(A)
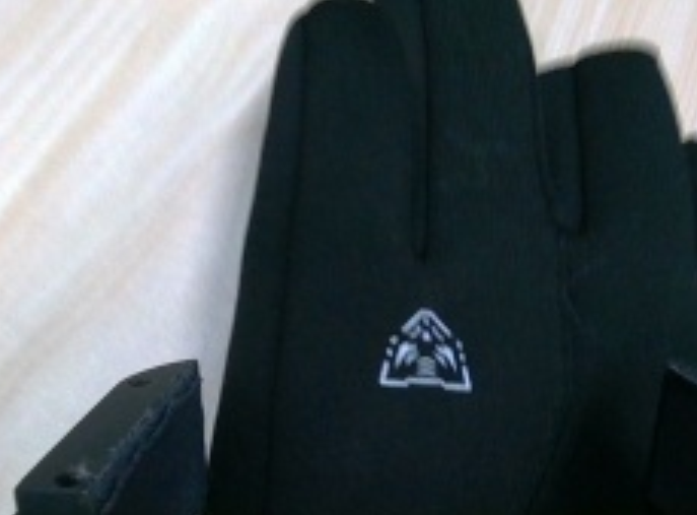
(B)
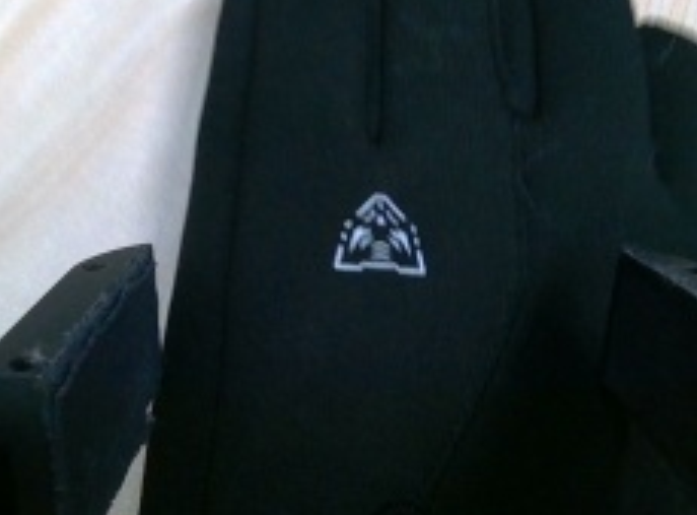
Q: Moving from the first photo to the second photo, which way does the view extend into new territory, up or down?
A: Down.
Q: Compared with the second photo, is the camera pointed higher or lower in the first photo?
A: Higher.
